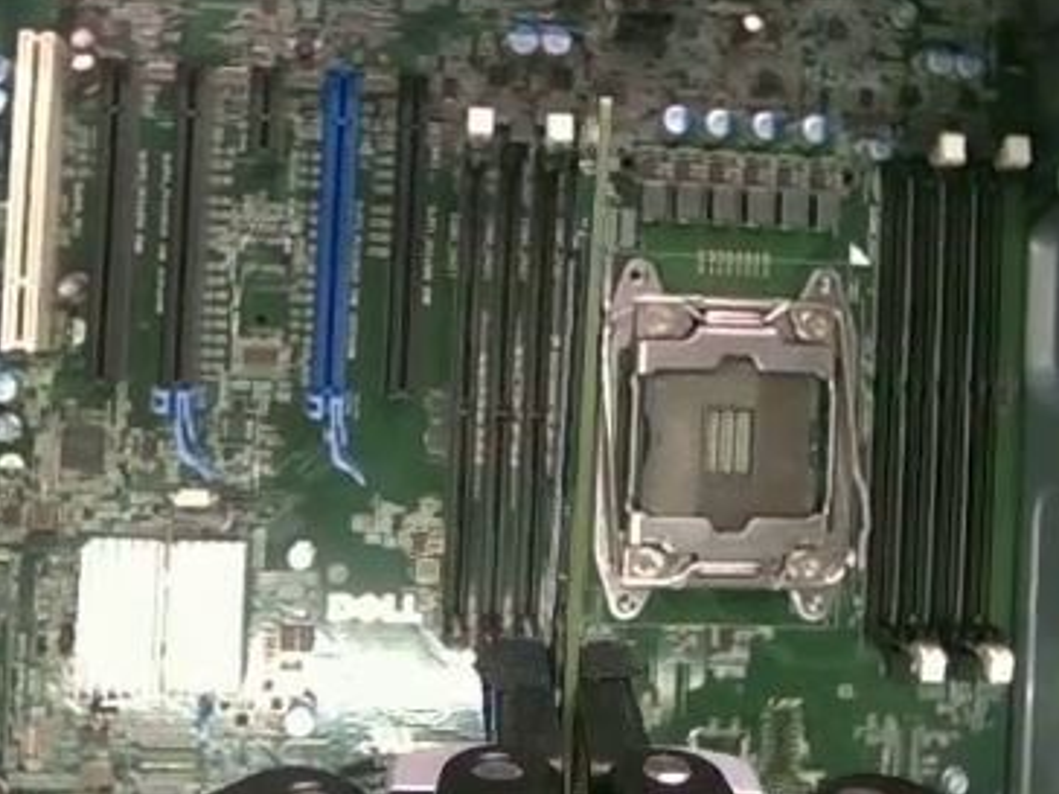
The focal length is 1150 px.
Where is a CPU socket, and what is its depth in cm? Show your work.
Location: (725, 460)
Edges: (727, 587), (732, 296)
Apparent size = sqrt((732 - 727)**2 + (587 - 296)**2) = 291 px
Actual size ~ 8.4 cm
Distance = focal length * actual size / apparent size = 1150 * 8.4 / 291 = 33.2 cm
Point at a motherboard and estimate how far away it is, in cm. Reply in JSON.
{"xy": [359, 257], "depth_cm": 32.6}
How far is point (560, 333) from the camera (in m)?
0.33
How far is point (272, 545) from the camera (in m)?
0.32
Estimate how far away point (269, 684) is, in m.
0.32
